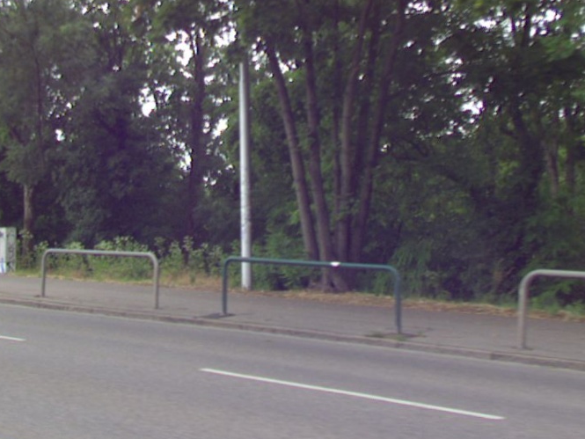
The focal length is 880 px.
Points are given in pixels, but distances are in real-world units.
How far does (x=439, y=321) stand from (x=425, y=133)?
10.3 m

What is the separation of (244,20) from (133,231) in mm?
21275

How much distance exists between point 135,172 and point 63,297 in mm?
18367

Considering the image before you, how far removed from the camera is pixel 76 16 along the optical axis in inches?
922

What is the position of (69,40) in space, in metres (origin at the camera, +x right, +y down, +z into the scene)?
(-5.96, -4.68, 22.81)

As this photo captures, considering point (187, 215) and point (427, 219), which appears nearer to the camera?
point (427, 219)

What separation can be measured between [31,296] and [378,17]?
8.90 meters

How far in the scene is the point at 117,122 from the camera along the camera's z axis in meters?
35.9

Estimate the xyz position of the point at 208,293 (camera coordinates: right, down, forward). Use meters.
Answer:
(-1.65, 1.39, 17.14)

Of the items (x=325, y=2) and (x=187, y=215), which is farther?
(x=187, y=215)

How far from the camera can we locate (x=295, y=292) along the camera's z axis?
17691 mm

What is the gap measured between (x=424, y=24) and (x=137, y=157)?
68.7 ft

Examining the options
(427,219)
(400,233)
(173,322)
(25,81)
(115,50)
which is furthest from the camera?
(115,50)

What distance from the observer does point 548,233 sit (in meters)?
18.1

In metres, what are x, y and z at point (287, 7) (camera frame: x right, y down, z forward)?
(-0.10, -3.02, 12.84)

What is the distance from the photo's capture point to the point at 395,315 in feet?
44.9

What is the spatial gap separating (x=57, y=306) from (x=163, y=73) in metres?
18.2

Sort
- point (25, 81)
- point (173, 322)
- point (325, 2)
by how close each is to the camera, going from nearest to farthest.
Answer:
point (173, 322)
point (325, 2)
point (25, 81)

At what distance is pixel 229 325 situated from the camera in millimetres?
12600

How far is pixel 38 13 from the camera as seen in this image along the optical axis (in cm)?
2280

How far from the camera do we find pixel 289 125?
16.8 m

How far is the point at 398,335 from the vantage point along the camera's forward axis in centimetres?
1139
